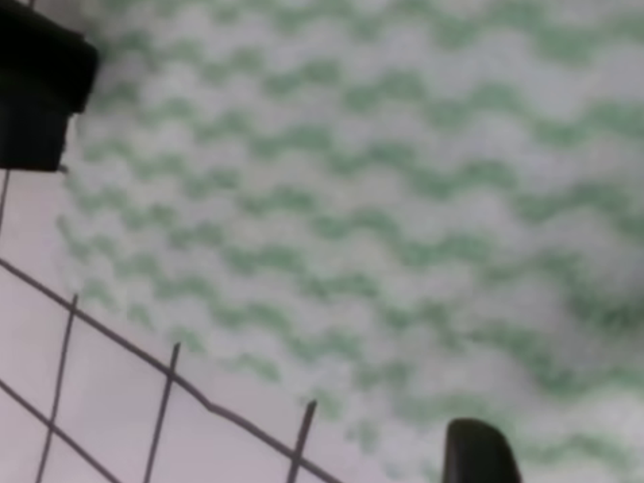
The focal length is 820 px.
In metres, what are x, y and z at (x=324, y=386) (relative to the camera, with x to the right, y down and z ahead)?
(0.001, 0.033, 0.183)

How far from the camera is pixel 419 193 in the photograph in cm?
16.7

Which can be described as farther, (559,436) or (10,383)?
(10,383)

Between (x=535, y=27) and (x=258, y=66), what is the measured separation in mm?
69

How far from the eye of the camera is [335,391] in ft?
0.59

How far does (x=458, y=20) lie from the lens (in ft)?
0.53

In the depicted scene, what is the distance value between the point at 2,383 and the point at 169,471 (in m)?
0.08

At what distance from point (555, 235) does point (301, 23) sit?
0.253ft

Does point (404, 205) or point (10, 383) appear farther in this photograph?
point (10, 383)

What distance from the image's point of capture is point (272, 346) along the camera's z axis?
19.2 cm

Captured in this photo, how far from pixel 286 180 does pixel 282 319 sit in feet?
0.11

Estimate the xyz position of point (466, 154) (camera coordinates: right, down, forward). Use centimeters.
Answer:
(2.8, -1.7, 16.1)

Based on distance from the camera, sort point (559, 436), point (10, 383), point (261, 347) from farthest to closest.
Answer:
point (10, 383), point (261, 347), point (559, 436)

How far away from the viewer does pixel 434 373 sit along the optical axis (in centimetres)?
16.5

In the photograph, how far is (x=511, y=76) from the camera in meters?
0.16

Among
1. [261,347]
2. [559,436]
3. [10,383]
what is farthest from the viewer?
[10,383]

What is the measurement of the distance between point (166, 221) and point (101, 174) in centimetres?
3.1

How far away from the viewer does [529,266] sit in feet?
0.50

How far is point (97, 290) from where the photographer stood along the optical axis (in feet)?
0.78

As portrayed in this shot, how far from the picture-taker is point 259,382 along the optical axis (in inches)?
7.71

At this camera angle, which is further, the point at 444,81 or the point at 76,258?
the point at 76,258

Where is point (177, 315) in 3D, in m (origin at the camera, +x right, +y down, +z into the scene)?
(-0.038, 0.019, 0.214)

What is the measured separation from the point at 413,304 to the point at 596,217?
40 millimetres
